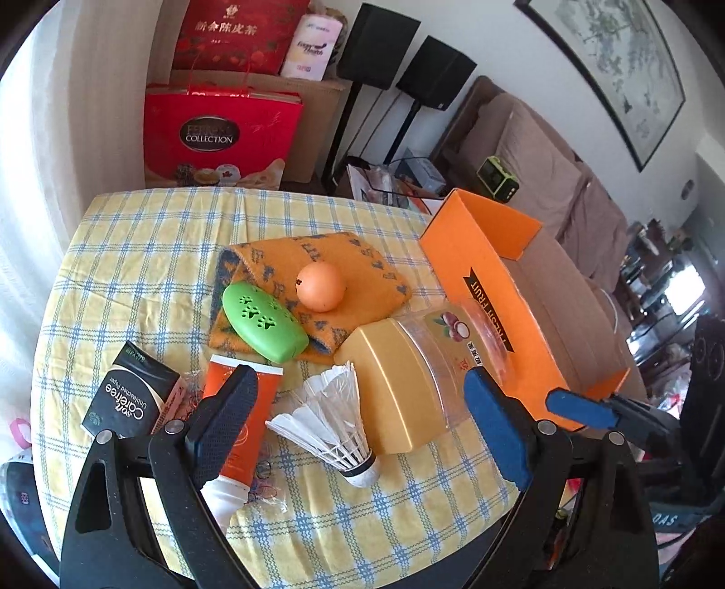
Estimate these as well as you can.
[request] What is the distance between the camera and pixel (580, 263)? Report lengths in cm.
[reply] Roughly 120.2 cm from the viewpoint.
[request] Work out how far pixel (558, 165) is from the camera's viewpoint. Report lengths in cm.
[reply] Approximately 84.2 cm.
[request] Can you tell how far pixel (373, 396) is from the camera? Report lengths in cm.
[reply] Depth: 16.8 cm.
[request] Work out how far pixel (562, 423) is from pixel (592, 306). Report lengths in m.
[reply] Around 0.278 m, point to point.
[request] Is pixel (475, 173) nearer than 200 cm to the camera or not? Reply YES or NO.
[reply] YES
